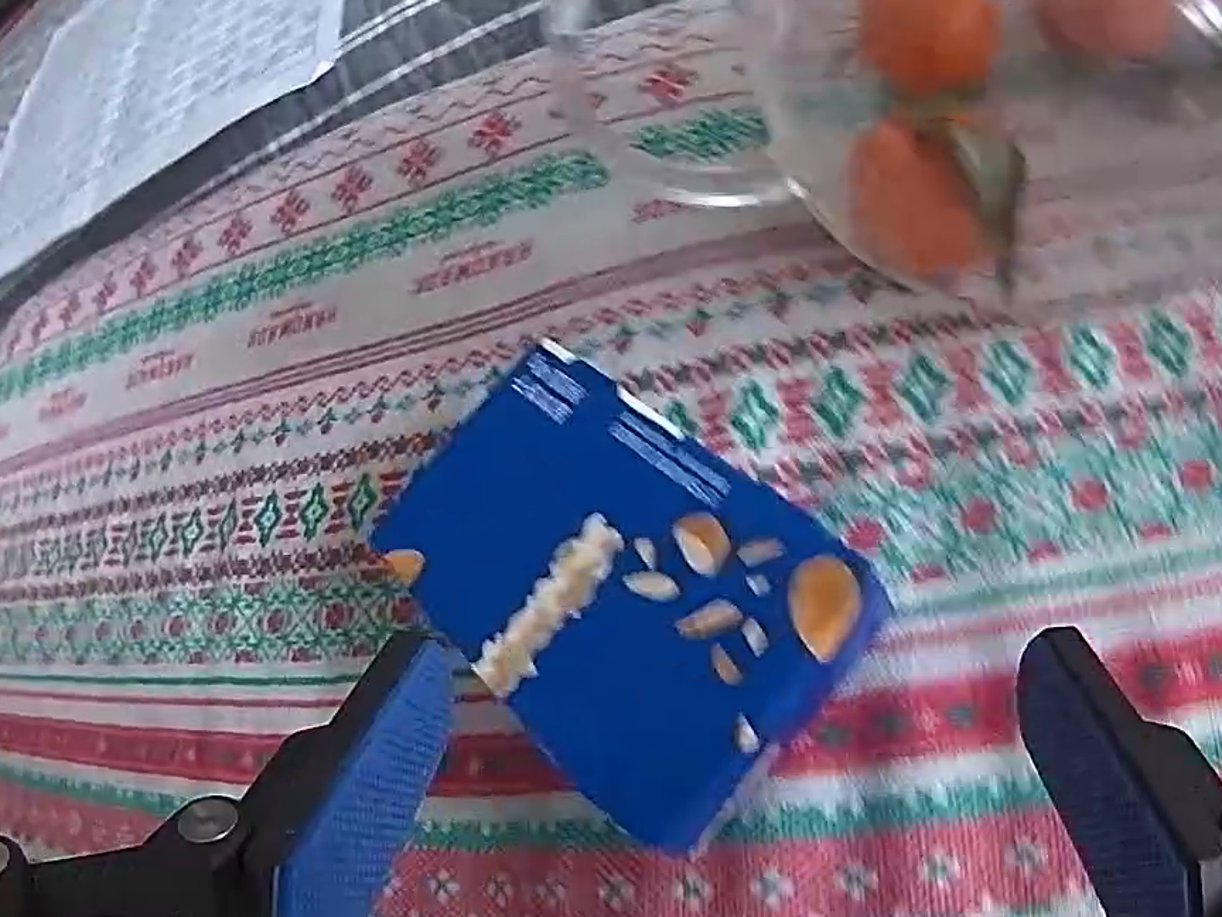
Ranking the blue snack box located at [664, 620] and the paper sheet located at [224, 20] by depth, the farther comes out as the paper sheet.
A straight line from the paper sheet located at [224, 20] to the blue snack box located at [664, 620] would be 0.327 meters long.
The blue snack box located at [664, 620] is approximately 0.057 meters in width.
